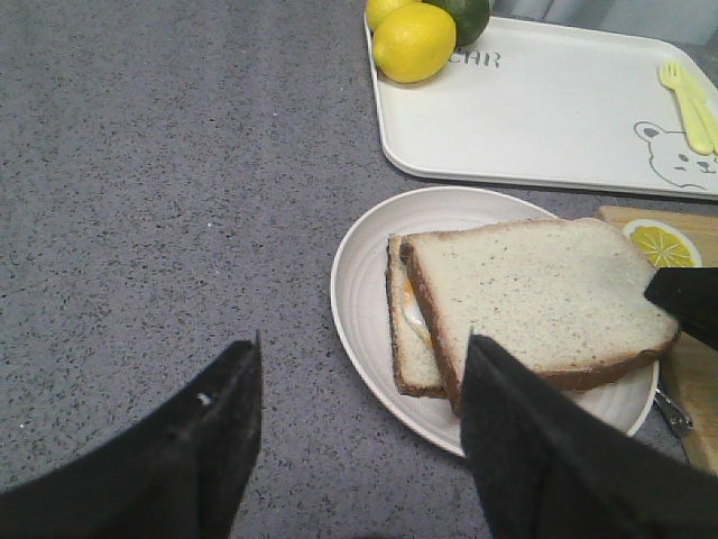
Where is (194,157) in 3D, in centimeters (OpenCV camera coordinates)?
(-12.1, -6.3, 40.3)

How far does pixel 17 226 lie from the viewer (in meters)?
0.338

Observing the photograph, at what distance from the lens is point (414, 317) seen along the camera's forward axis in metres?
0.316

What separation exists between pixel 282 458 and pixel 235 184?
19.6 cm

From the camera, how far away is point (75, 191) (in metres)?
0.364

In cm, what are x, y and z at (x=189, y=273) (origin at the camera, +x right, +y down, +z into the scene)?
(-10.4, 1.8, 33.7)

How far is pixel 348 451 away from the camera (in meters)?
0.283

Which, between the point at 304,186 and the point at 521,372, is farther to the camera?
the point at 304,186

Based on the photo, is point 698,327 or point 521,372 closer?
point 521,372

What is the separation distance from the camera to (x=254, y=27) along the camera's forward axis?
1.760 ft

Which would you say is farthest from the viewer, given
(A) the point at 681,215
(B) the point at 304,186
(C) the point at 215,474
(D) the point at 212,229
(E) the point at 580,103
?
(E) the point at 580,103

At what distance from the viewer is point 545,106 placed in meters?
0.533

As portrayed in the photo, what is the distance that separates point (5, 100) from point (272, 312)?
269 millimetres

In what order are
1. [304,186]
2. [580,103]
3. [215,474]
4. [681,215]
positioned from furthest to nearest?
[580,103] → [681,215] → [304,186] → [215,474]

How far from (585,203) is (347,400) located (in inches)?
10.47

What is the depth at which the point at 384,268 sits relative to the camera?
0.359 metres

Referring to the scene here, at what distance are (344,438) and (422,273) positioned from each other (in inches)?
3.88

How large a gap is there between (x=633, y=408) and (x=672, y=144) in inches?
12.41

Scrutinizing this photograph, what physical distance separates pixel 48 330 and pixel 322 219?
178mm

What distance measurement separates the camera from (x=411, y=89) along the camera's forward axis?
51.0 centimetres

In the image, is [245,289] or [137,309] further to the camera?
[245,289]

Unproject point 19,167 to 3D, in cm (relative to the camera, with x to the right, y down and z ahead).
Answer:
(-22.6, -5.1, 36.9)

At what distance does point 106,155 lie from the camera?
0.390 meters
